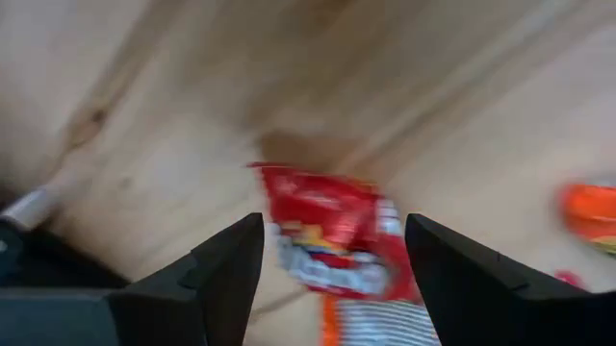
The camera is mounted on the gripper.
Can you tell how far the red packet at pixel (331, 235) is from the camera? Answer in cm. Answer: 9.9
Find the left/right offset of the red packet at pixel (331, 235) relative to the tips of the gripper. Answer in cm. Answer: left 0.3
